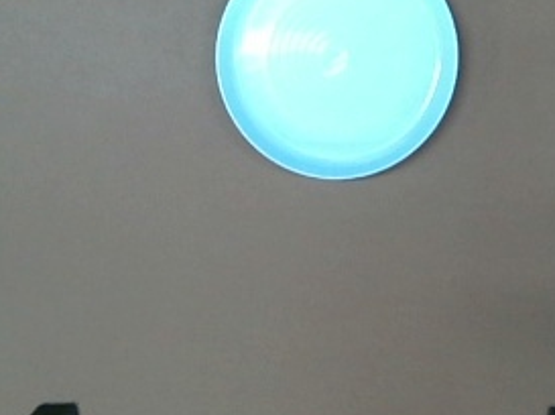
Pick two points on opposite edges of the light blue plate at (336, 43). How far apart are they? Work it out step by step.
Real span: about 18.5 cm
Edge pixels: (216, 56), (458, 56)
Span in pixels = 458 - 216 = 242 px
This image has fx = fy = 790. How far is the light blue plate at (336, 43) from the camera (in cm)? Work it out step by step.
Distance = focal length * real span / span in pixels = 790 * 18.5 / 242 = 60.4 cm
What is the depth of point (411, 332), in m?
0.626
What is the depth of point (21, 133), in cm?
63.7
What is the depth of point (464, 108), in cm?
61.3
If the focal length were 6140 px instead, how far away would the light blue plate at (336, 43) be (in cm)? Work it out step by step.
Distance = focal length * real span / span in pixels = 6140 * 18.5 / 242 = 469.4 cm
